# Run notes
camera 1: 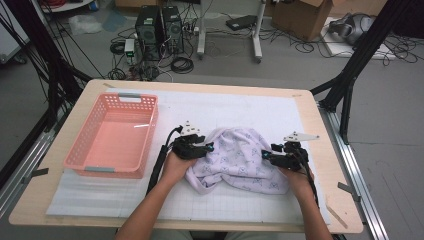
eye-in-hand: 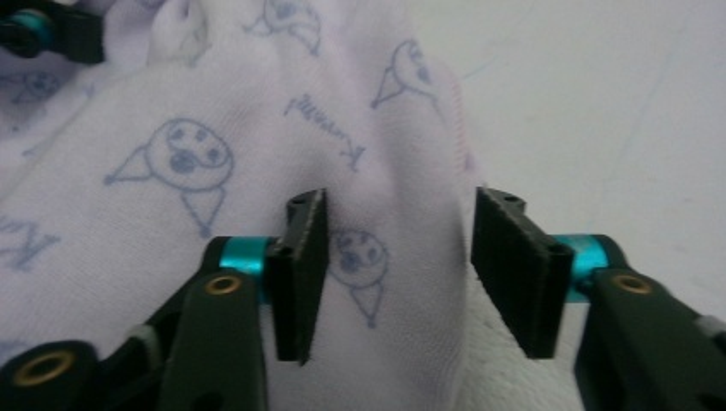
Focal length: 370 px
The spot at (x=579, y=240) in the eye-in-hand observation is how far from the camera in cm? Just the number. 7.8
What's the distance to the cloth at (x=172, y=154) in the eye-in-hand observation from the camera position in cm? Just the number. 13.6
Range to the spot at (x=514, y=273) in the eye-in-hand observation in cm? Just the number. 8.0
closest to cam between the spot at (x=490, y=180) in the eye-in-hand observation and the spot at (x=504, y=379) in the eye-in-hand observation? spot at (x=504, y=379) in the eye-in-hand observation
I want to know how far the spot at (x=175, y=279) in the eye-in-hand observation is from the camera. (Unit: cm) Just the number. 11.7
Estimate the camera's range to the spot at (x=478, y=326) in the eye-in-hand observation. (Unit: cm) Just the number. 11.0
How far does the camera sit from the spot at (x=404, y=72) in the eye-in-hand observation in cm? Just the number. 13.5
